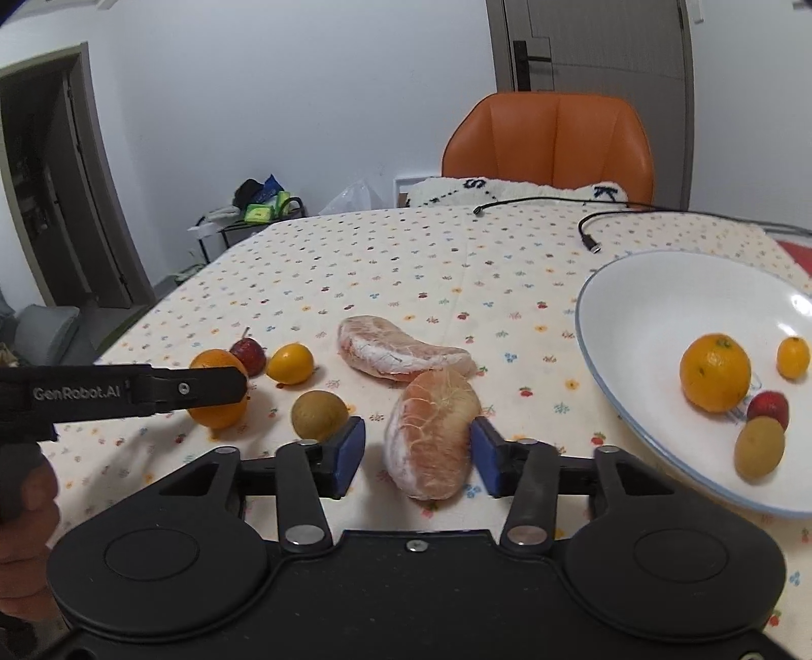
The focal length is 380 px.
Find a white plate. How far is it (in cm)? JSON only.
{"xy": [641, 310], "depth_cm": 20.2}
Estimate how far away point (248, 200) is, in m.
1.67
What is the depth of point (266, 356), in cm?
24.4
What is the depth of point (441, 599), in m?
0.04
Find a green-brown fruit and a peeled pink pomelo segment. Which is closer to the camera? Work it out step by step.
Green-brown fruit: at (319, 413), depth ≈ 16.6 cm
Peeled pink pomelo segment: at (373, 344), depth ≈ 20.3 cm
Depths: 16.6 < 20.3
Closer: green-brown fruit
